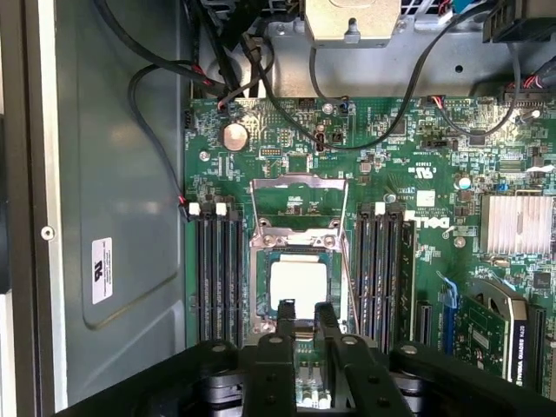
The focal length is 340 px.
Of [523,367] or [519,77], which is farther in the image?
[519,77]

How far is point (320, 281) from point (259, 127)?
0.419 feet

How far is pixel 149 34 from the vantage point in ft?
0.699

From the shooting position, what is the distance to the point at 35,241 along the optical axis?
121 mm

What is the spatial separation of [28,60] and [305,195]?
0.188m

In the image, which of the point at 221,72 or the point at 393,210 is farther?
the point at 221,72

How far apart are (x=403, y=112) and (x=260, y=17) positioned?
131 mm

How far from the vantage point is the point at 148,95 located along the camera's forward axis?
0.212 meters

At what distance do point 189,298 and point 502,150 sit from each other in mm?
266

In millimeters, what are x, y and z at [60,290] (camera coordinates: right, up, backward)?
(-79, -28, -122)

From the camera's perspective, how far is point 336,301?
10.47 inches

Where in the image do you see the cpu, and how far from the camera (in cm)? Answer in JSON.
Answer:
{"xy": [298, 287], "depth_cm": 26.2}

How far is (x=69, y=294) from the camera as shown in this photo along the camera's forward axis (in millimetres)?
144

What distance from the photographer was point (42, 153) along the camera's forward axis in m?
0.119

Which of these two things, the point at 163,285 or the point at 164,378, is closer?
the point at 164,378

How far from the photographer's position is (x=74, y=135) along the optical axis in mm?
144

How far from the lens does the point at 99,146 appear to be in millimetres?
163

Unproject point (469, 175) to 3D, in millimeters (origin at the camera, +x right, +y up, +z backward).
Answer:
(144, 27, -255)
